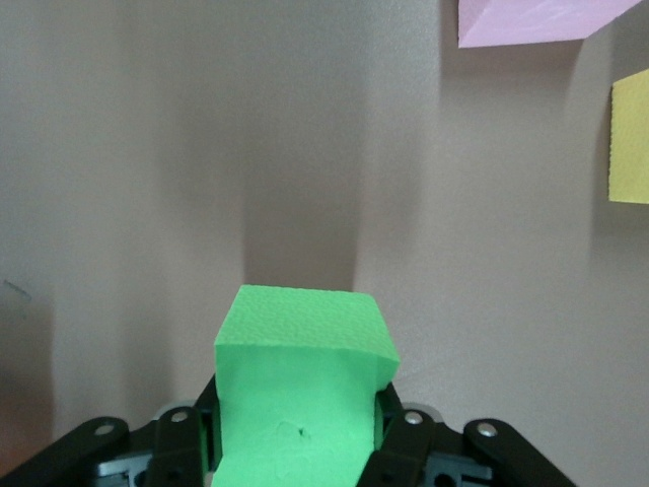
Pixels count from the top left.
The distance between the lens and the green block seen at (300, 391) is 12.8 cm.
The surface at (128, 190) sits 22.9 cm from the camera.
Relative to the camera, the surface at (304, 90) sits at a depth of 21.2 cm.
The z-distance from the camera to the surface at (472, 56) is 20.4 cm.
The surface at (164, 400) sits 24.7 cm from the camera.
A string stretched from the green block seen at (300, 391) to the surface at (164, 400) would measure 16.0 cm.
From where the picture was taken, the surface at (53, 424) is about 25.6 cm away.
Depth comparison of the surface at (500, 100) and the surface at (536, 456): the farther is the surface at (500, 100).
